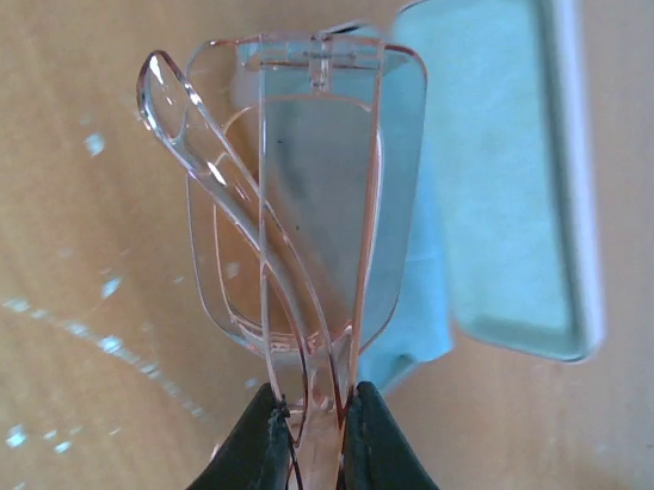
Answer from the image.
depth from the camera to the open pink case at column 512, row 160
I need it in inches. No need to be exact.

Estimated at 8 in.

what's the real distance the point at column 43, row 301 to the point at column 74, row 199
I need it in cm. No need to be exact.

roughly 3 cm

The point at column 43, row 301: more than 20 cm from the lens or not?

no

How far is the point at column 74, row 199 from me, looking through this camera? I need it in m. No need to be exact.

Estimated at 0.15 m.

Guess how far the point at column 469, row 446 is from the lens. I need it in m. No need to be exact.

Roughly 0.31 m.

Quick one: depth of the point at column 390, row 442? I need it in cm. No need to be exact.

Roughly 7 cm from the viewpoint.

